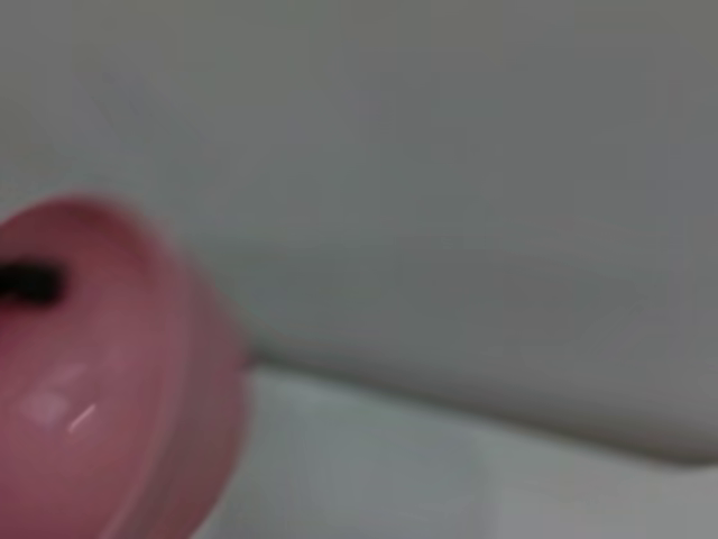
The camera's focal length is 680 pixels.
What's the distance from my viewpoint to point (701, 481)?
13.6 in
Find the distance between point (594, 468) and the camera.
14.3 in
Is point (697, 521) at less than 5.3 in from the camera? Return a boolean.
false
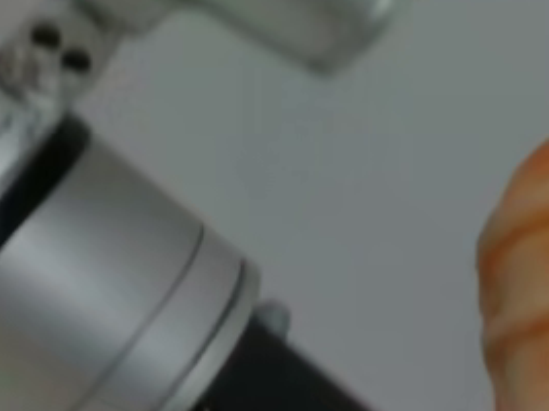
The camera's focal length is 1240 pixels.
What's the distance from my viewpoint to point (373, 188)?
21.5 in
Find the distance between point (476, 7) and the camera.
19.5 in
Is point (453, 19) at less than 50 in from the camera? Return a boolean.
true
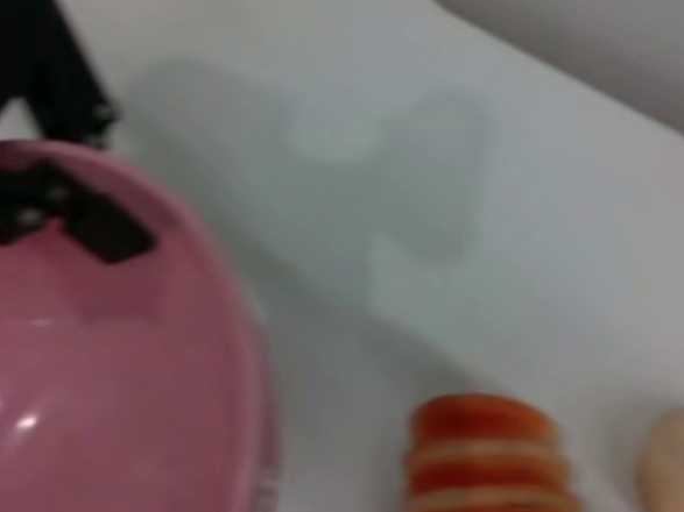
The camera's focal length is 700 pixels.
What's the distance from my viewpoint to point (644, 105)?
14.6 in
Find the distance between point (522, 279) and the camera.
12.3 in
Is point (462, 226) at less than 30 in from the camera? Return a boolean.
true
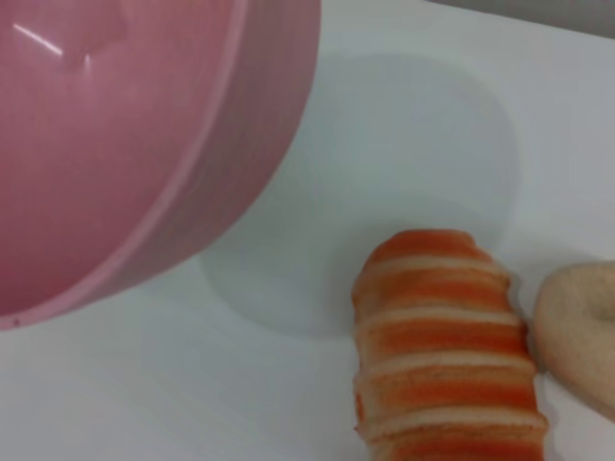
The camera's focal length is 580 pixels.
What's the distance from my viewpoint to point (184, 376)?
10.0 in
Find the distance between point (176, 432) and the camera.
9.6 in
Is point (348, 339) at less than 7 in from the camera? Return a boolean.
false
